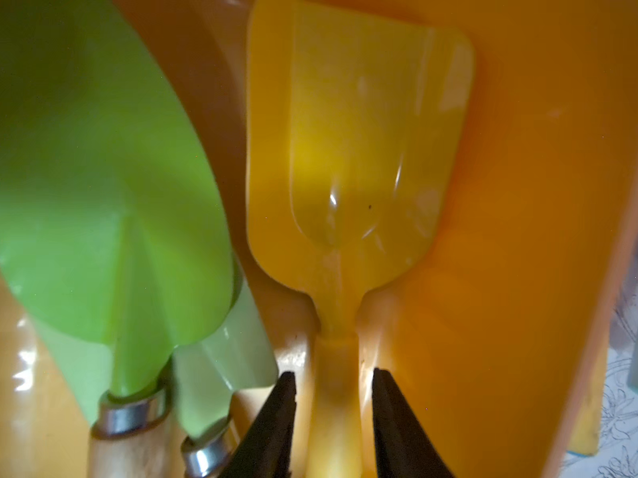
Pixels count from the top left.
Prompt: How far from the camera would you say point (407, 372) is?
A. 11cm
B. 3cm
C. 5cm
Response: A

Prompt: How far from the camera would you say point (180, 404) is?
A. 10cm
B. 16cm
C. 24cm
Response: A

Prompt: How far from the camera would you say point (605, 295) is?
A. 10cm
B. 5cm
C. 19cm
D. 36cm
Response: B

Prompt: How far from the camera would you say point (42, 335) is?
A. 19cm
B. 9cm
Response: B

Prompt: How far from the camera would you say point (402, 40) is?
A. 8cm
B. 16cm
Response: A

